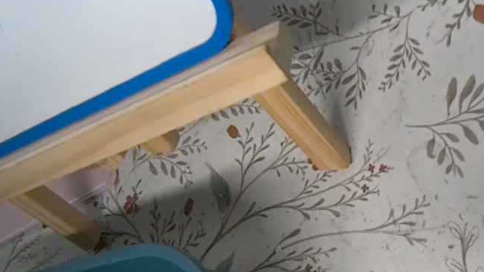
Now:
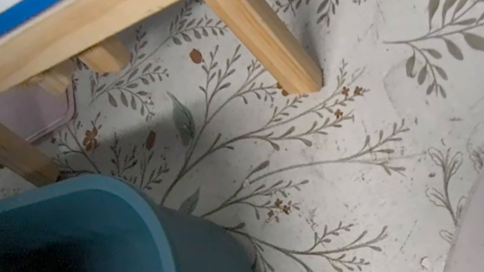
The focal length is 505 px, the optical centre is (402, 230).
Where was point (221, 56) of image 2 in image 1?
[256, 132]
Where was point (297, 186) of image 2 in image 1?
[326, 253]
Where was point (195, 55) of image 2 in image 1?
[232, 131]
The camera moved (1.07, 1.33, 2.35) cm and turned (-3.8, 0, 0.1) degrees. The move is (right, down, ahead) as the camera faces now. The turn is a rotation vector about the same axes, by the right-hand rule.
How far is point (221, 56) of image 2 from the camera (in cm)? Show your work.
Same point in image 1: (256, 132)
Lens distortion: small, but non-square pixels can throw off triangulation
Estimated depth ≈ 26.8 cm
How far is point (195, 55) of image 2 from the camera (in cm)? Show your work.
Same point in image 1: (232, 131)
Lens distortion: small, but non-square pixels can throw off triangulation
Estimated depth ≈ 27.6 cm
